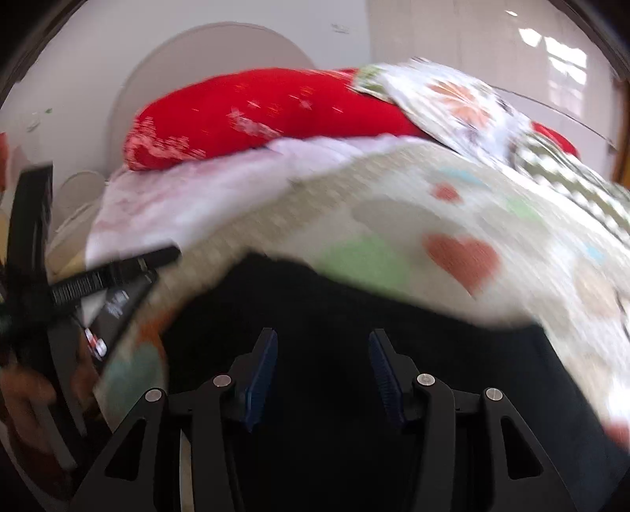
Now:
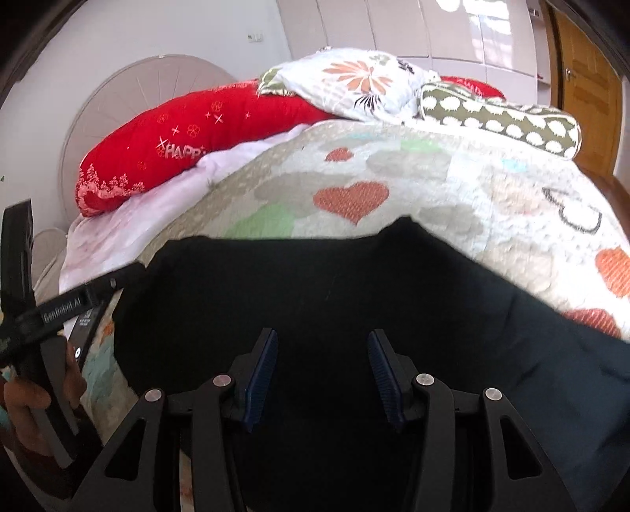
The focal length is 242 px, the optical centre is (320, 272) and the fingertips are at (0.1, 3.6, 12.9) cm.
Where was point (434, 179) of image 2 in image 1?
[539, 258]
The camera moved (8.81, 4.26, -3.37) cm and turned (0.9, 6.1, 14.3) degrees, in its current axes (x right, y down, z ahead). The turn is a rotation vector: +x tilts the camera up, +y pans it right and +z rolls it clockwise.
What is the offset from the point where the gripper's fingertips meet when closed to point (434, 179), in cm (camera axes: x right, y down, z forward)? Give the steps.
Same point in image 1: (539, 258)
Lens distortion: too large to triangulate
Depth ~ 27.4 cm
Right of the camera ~ 14.9 cm
Down from the camera ~ -12.1 cm
Offset = (right, down, depth) - fingertips = (14.9, -12.1, 27.4) - (0.1, 3.6, 12.9) = (14.8, -15.7, 14.5) cm
Between the fingers? no
